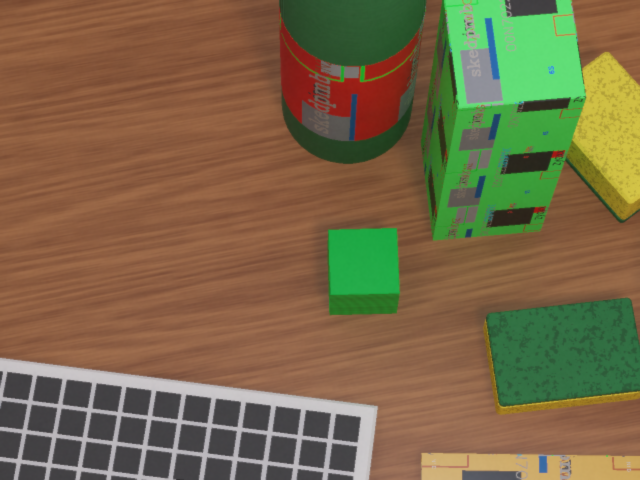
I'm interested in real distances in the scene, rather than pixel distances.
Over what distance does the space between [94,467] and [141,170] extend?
20.6 cm

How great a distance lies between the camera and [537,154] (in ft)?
3.706

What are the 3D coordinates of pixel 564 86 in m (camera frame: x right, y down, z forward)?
(0.135, -0.085, 1.057)

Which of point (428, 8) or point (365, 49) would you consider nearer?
point (365, 49)

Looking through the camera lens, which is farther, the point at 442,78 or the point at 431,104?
the point at 431,104

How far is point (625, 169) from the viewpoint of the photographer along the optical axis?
1.235 m

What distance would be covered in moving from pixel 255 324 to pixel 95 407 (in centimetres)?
11.7

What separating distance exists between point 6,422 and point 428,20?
1.295 feet

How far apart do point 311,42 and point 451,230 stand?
0.190 meters

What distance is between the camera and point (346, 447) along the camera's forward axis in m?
1.196

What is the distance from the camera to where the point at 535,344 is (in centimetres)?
120.8

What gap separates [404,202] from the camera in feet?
4.161

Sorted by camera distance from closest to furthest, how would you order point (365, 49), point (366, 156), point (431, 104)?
point (365, 49) < point (431, 104) < point (366, 156)

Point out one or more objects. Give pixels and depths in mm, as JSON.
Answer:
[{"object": "block", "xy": [363, 271], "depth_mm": 1206}]

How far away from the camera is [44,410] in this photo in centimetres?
120.2

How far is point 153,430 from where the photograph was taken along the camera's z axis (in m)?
1.198

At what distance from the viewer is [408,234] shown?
126.1 centimetres

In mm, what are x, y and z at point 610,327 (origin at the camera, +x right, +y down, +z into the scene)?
(184, 55, 1212)
